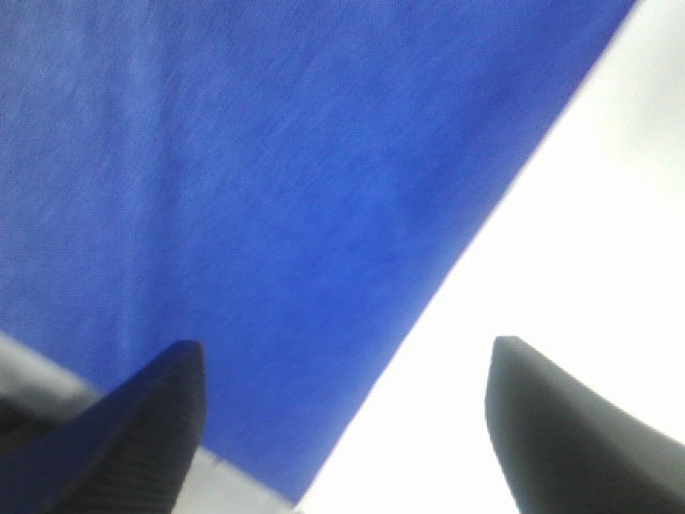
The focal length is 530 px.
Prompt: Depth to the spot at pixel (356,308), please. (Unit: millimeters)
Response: Roughly 260 mm.

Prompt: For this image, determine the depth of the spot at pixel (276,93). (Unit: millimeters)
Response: Roughly 228 mm.

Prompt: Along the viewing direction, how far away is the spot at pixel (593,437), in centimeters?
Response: Roughly 7.9 cm.

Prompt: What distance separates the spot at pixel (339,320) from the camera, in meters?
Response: Roughly 0.264 m.

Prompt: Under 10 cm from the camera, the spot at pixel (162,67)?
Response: Nope.

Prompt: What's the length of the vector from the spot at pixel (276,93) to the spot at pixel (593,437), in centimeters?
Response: Roughly 18.6 cm.

